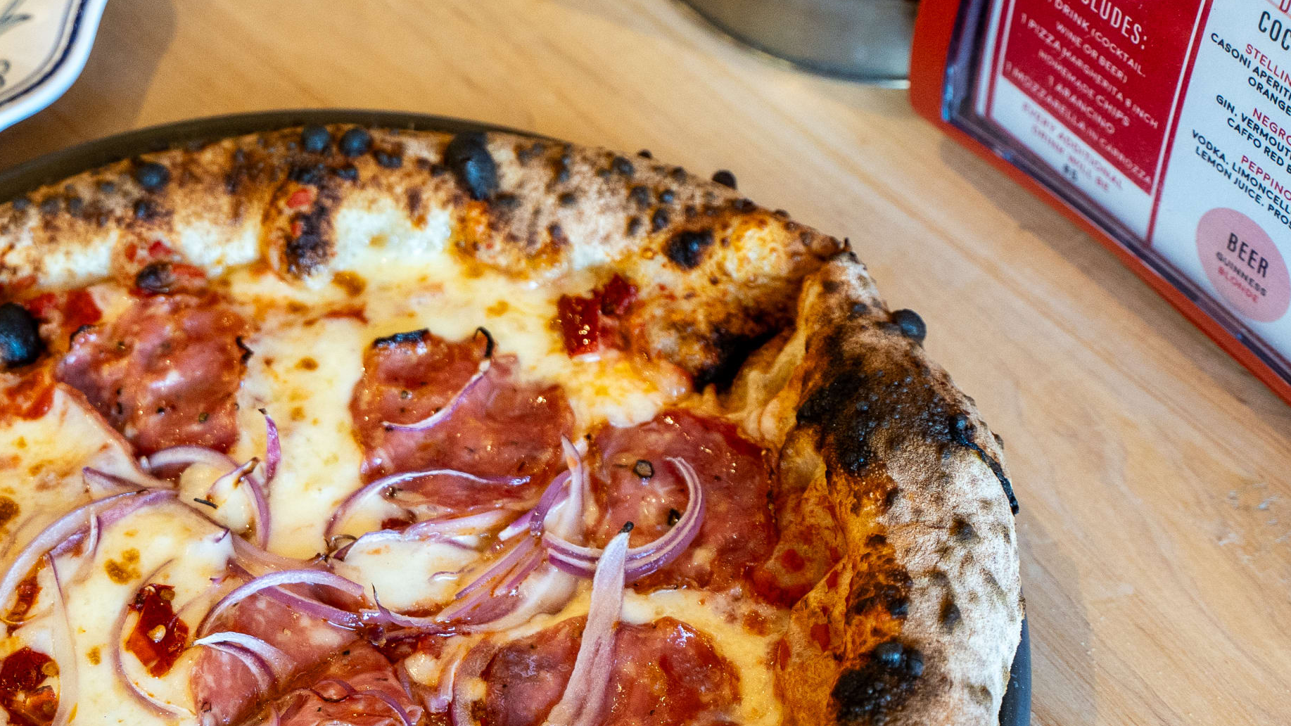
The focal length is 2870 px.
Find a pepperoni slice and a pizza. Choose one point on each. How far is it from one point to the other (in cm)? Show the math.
Pepperoni slice: at (632, 720), depth ~ 67.0 cm
Pizza: at (337, 679), depth ~ 68.0 cm
Gap in the image plane ~ 6.9 cm
Depth gap = 68.0 - 67.0 = 1.0 cm
Straight-line distance = sqrt(gap in the image plane**2 + depth gap**2) = sqrt(6.9**2 + 1.0**2) = 7.0 cm
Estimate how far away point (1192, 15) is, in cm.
70.4
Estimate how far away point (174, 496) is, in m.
0.712
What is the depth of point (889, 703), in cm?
63.2
